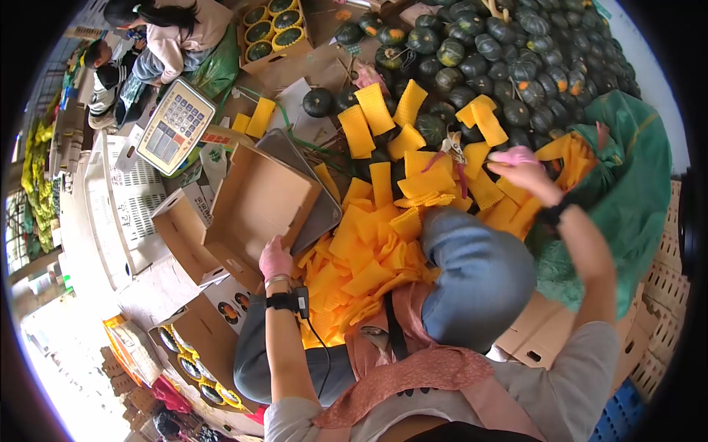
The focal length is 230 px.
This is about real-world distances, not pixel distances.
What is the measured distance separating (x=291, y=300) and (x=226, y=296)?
0.344 metres

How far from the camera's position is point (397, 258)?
527mm

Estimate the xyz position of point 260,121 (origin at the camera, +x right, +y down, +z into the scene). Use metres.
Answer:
(-0.293, -0.338, 0.654)

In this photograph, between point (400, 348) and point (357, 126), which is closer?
point (400, 348)

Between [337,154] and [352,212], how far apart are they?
0.211m

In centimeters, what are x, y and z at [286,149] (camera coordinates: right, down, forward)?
(-17.4, -20.4, 58.3)

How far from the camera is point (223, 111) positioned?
2.223 feet

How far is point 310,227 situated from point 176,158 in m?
0.415

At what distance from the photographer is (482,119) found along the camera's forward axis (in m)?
0.491

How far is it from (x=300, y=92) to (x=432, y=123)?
1.369ft

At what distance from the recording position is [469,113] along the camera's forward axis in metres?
0.503

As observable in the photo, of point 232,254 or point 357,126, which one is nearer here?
point 357,126

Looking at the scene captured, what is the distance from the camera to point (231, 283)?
2.238 feet

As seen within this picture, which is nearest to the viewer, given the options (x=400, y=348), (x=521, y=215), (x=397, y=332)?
(x=400, y=348)

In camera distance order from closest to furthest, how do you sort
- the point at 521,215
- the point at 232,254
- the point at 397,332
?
1. the point at 397,332
2. the point at 521,215
3. the point at 232,254

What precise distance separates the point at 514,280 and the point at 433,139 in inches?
16.60

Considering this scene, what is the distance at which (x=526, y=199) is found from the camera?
481 mm

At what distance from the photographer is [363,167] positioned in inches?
24.51

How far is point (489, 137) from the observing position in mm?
505

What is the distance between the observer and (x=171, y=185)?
2.551 ft

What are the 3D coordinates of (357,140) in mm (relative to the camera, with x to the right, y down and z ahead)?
(21, -222, 575)

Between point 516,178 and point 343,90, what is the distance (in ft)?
1.741
